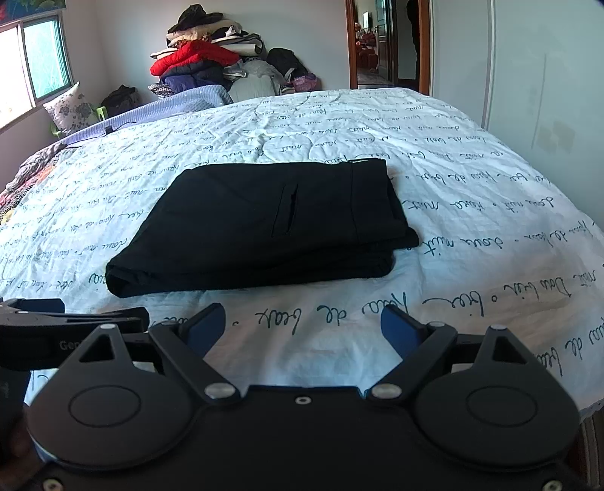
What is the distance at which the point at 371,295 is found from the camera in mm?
201

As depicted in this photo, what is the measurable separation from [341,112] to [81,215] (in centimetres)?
55.5

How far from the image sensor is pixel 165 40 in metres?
1.90

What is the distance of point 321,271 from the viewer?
0.22m

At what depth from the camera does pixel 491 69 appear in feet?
2.13

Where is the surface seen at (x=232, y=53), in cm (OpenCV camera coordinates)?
(-54.5, -151.2, 173.1)

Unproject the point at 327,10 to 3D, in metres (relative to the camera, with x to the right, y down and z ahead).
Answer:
(0.207, -2.050, 1.750)

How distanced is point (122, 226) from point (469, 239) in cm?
41.5

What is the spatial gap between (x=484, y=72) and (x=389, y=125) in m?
0.71

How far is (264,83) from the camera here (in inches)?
72.66

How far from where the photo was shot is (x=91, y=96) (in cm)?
190.9

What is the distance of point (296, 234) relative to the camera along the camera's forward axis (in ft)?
0.79

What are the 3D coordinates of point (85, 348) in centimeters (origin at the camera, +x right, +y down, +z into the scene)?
(-6.6, 3.0, 6.2)

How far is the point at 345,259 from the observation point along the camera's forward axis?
221mm

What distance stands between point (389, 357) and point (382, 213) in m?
0.14

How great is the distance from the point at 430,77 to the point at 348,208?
149.9 cm

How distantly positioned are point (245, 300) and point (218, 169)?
0.21 metres

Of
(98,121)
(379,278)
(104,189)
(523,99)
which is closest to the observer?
(379,278)

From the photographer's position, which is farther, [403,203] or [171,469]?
[403,203]

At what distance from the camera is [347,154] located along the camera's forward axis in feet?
1.27

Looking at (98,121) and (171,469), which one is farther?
(98,121)

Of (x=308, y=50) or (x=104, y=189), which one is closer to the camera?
(x=104, y=189)

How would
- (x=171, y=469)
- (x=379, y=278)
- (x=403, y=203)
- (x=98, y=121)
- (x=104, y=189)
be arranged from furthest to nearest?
(x=98, y=121) > (x=104, y=189) > (x=403, y=203) > (x=379, y=278) > (x=171, y=469)
